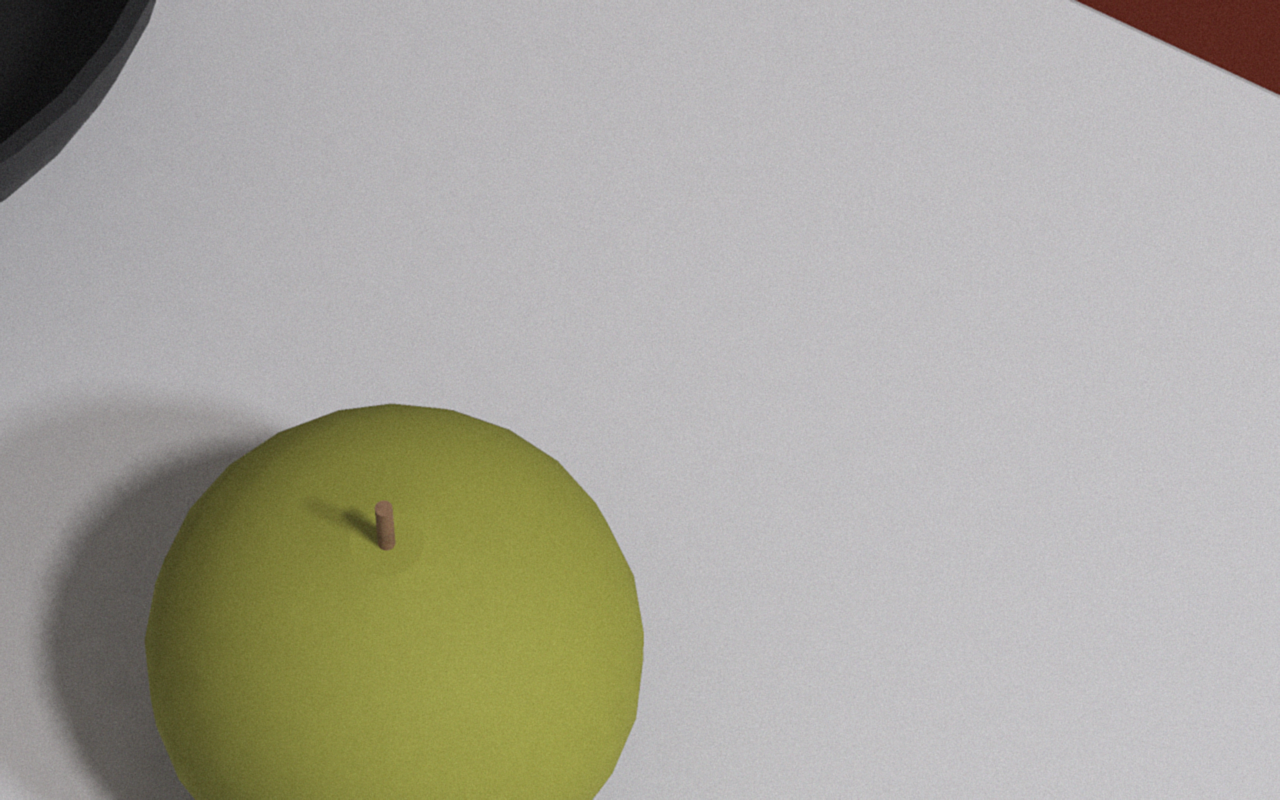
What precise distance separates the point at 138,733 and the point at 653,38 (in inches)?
6.09

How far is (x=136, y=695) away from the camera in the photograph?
0.648 metres

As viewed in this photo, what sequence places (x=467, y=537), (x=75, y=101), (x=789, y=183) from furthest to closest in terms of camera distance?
(x=789, y=183)
(x=75, y=101)
(x=467, y=537)

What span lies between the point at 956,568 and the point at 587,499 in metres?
0.079

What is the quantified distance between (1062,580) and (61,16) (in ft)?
0.632

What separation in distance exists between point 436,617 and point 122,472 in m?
0.104

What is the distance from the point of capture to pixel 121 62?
65.3 cm

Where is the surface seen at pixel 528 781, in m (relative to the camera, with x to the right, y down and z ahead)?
(-0.016, 0.054, 0.589)

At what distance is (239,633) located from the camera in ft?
1.918

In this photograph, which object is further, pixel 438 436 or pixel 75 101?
pixel 75 101

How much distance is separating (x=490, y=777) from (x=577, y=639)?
0.023 m

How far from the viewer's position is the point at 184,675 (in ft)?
1.943

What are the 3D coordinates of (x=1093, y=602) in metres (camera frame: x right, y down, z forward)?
(0.072, 0.032, 0.658)

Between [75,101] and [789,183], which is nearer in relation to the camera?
[75,101]

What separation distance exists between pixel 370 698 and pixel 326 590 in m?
0.017

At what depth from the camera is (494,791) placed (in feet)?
1.925

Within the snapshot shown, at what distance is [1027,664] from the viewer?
2.140 ft

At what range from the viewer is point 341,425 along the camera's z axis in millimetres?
602

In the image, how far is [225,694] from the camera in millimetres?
586

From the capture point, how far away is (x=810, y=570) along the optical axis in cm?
66.0

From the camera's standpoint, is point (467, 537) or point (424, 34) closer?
point (467, 537)

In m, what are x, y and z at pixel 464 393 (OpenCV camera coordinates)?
(-0.029, -0.001, 0.676)

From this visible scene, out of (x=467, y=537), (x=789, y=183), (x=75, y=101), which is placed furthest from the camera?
(x=789, y=183)
